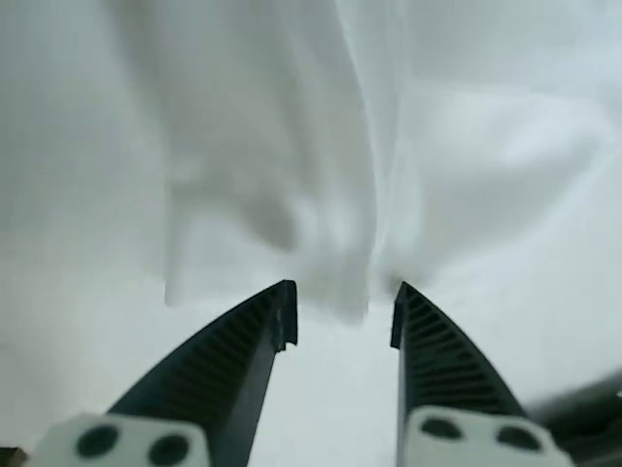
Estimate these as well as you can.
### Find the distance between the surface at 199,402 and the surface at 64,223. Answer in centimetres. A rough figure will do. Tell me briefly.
The real-world distance between the surface at 199,402 and the surface at 64,223 is approximately 9 centimetres.

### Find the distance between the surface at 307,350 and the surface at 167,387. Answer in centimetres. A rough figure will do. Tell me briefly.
The real-world distance between the surface at 307,350 and the surface at 167,387 is approximately 8 centimetres.

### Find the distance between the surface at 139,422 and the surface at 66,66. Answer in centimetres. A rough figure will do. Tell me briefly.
The real-world distance between the surface at 139,422 and the surface at 66,66 is approximately 10 centimetres.

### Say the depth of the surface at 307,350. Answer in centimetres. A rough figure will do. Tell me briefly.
Measured from the camera, the surface at 307,350 is 16 centimetres away.

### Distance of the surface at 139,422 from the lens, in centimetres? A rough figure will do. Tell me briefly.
The camera is separated from the surface at 139,422 by 7 centimetres.

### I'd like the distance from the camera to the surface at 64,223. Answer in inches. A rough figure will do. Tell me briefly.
Along the camera's viewing axis, the surface at 64,223 is 6 inches out.

